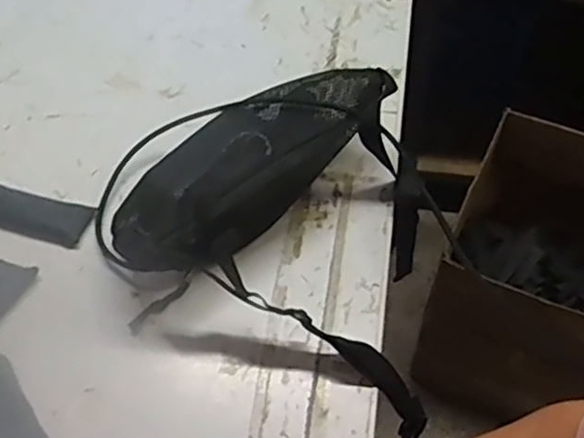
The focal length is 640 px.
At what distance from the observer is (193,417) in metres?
0.521

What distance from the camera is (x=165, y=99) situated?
2.403 feet

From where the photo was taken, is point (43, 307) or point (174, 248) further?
point (43, 307)

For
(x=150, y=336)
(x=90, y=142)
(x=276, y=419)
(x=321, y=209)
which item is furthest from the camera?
(x=90, y=142)

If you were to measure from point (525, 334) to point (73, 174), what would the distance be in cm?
68.7

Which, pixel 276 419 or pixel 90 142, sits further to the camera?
pixel 90 142

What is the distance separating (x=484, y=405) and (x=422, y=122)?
24.40 inches

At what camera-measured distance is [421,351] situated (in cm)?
119.6

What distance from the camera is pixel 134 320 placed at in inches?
22.46

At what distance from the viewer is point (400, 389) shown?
532mm

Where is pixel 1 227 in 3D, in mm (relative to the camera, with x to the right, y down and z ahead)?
(-268, 7, 630)

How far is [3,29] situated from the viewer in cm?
82.3

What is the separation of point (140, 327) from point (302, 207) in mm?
187

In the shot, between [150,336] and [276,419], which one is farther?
[150,336]

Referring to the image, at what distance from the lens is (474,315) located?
1003 mm

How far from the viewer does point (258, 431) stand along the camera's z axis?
0.506 metres

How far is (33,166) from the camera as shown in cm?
68.9

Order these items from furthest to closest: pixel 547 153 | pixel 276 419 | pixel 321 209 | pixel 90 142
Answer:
pixel 547 153 → pixel 90 142 → pixel 321 209 → pixel 276 419

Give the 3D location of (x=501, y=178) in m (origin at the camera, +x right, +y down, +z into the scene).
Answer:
(0.415, -0.081, 1.219)

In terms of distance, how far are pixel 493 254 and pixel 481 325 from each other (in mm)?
288

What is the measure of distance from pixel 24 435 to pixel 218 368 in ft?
0.490

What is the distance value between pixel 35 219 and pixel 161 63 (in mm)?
247

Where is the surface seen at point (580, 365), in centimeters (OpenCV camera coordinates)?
(44.5, 22.7, 94.3)
